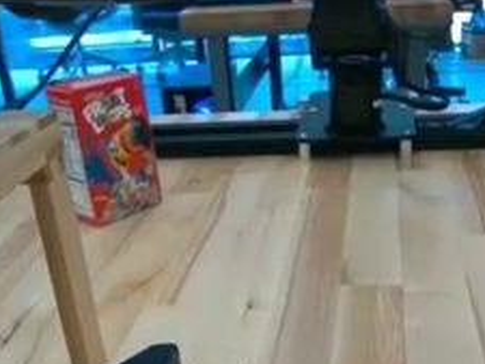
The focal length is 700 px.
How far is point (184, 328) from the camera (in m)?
0.457
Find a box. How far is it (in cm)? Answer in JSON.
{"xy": [95, 104], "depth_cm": 58.7}
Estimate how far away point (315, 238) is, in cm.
57.0
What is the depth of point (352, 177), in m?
0.699
